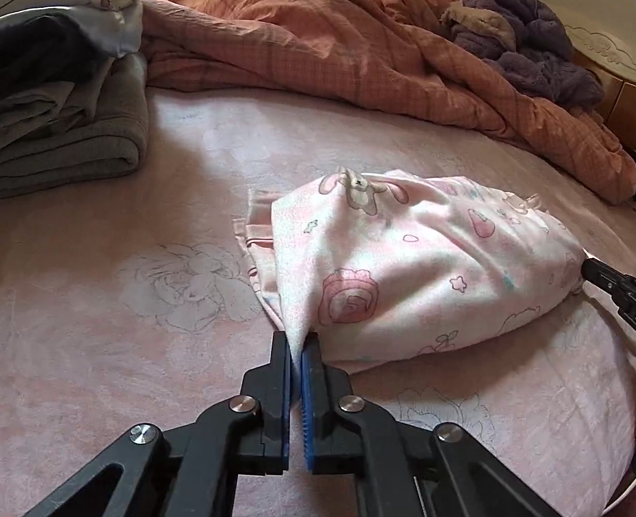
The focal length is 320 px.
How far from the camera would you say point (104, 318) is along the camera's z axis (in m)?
0.128

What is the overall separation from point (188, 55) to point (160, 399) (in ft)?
1.365

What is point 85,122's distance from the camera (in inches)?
7.01

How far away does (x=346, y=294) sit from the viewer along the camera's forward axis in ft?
0.414

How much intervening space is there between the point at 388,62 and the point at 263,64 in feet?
0.633

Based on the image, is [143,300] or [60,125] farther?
[60,125]

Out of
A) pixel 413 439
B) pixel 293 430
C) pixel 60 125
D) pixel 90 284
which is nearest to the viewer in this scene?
pixel 413 439

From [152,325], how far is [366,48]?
16.10 inches

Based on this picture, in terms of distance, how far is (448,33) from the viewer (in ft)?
2.095

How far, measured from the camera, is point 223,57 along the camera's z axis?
0.336 metres

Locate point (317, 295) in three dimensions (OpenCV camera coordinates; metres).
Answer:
(0.000, 0.014, 0.124)

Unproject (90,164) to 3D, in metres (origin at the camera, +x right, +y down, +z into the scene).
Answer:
(-0.168, -0.071, 0.187)

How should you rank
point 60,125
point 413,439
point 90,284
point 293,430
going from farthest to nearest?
point 60,125 → point 90,284 → point 293,430 → point 413,439

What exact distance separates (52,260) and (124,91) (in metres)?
0.176

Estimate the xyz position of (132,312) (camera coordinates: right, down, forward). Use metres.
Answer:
(-0.090, 0.027, 0.136)

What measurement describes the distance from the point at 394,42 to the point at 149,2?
366mm

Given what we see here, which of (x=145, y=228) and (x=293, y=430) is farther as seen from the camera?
(x=145, y=228)

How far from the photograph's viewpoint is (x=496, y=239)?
0.150 m

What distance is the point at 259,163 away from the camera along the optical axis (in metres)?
0.245

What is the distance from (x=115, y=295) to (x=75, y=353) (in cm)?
3.8

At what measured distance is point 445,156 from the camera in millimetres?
351

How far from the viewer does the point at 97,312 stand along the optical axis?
5.09 inches

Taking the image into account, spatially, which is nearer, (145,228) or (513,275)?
(513,275)
